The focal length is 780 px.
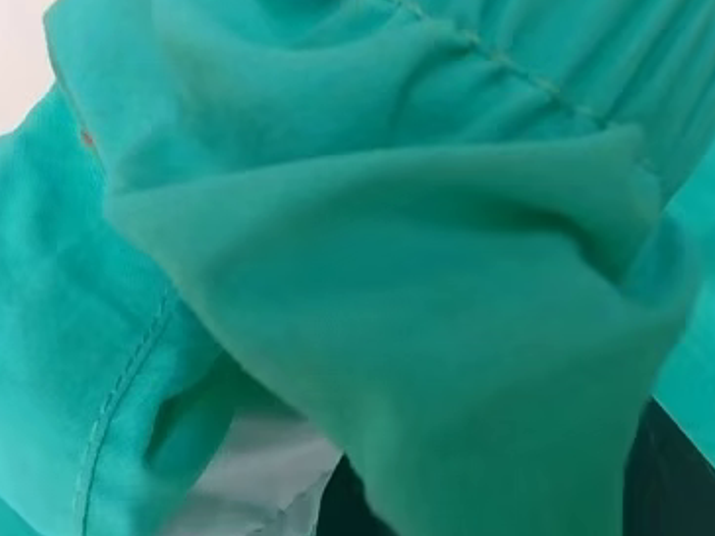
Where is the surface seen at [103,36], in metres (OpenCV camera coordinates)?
(-0.023, -0.022, 0.074)

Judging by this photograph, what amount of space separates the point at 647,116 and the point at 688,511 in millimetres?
36

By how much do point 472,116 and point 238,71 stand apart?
0.020m

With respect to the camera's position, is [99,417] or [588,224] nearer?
[588,224]

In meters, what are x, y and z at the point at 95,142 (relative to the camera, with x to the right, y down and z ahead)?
(-0.024, -0.011, 0.072)

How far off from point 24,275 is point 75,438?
19 mm

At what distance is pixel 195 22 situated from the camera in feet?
0.225

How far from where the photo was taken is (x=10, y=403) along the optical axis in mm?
87

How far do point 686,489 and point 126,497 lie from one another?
0.057 meters

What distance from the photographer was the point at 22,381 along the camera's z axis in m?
0.086

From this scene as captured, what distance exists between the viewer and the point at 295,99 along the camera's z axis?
6.5 centimetres

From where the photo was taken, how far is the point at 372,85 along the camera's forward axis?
0.214 ft

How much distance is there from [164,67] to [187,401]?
0.114 ft

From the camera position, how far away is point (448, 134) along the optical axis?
6.6 centimetres

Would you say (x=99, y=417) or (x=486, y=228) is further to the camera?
(x=99, y=417)

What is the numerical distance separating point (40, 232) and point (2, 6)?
0.263m

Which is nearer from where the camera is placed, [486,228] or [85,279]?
[486,228]

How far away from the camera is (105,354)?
83 mm

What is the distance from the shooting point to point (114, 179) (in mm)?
68

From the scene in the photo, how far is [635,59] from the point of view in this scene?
68 mm

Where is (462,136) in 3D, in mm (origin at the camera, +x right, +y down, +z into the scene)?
(9, -11, 66)
